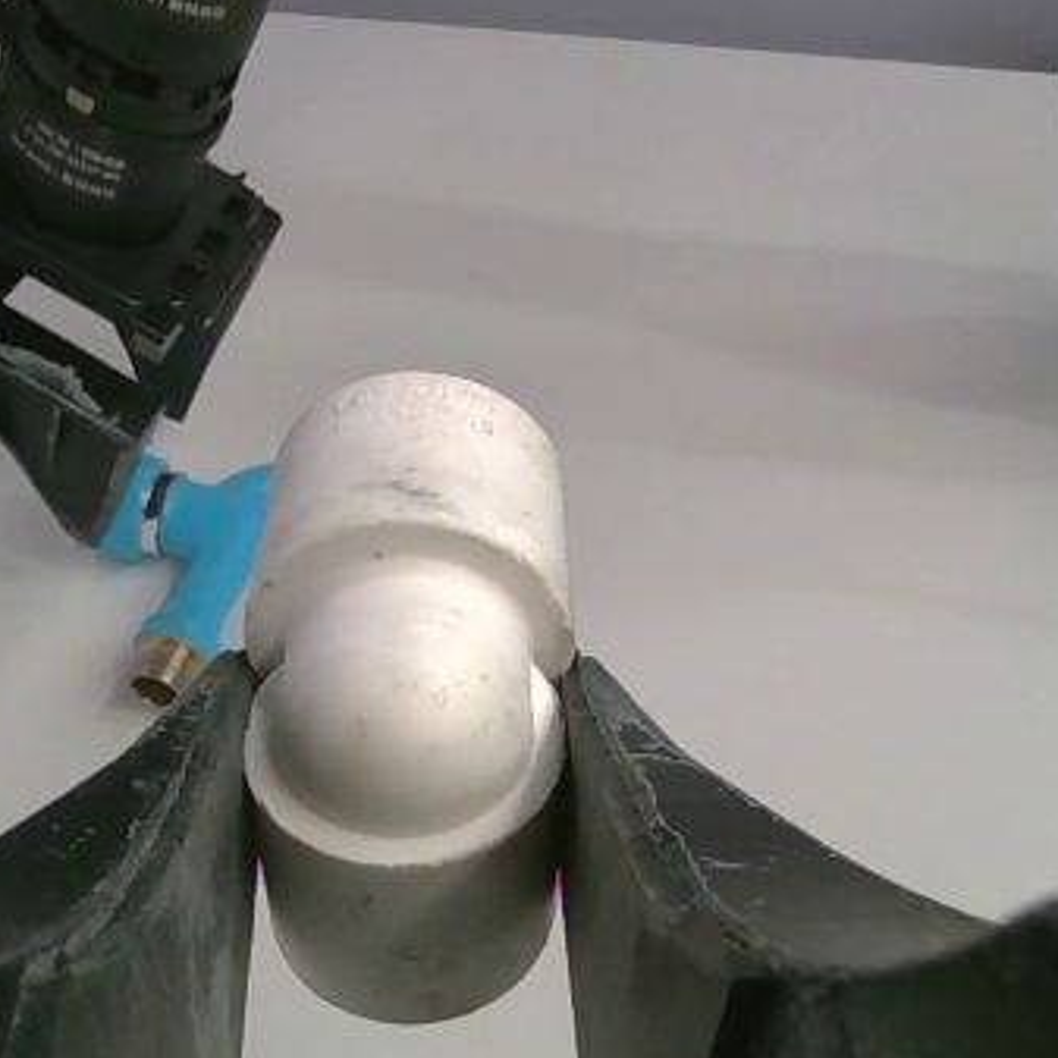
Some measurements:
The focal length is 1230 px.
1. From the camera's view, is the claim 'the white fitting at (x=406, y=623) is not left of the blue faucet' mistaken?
No
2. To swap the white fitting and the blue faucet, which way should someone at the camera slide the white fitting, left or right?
Left
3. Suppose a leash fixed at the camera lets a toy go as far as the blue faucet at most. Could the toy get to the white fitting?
Yes
